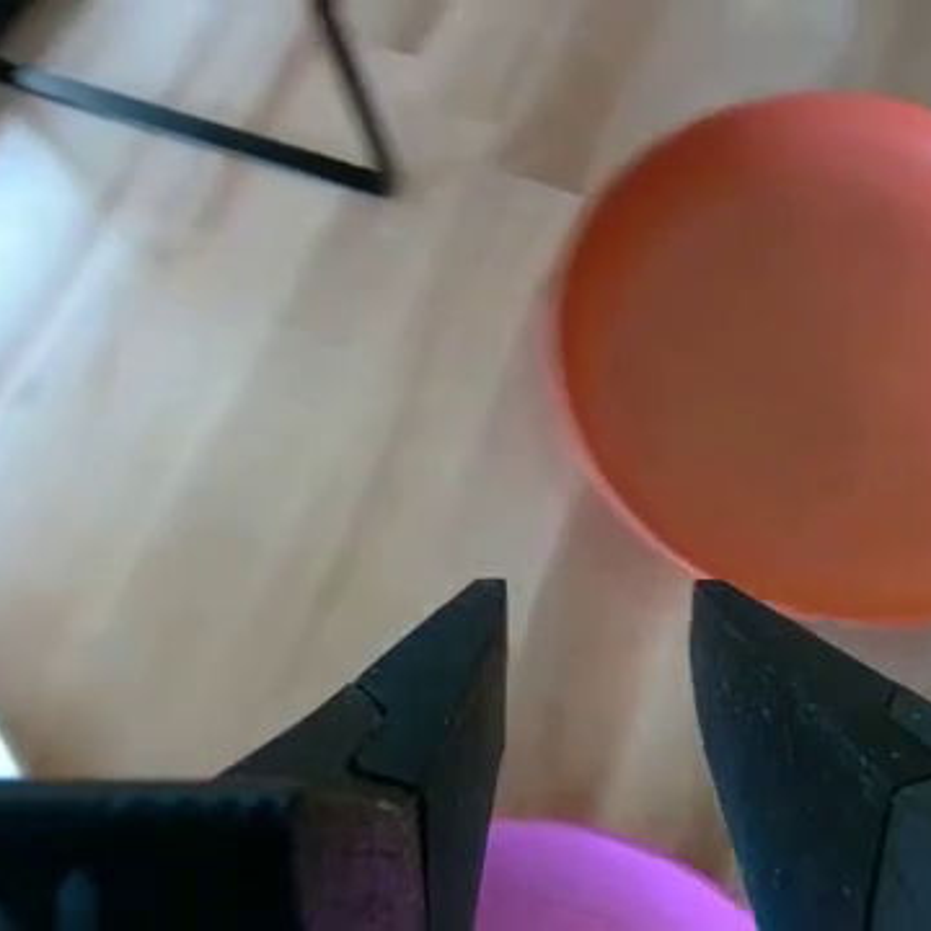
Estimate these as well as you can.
Q: What's the straight-line gap from fingertip to the orange plate at (854, 350)?
A. 23.2 centimetres B. 4.9 centimetres C. 8.3 centimetres D. 13.8 centimetres
A: A.
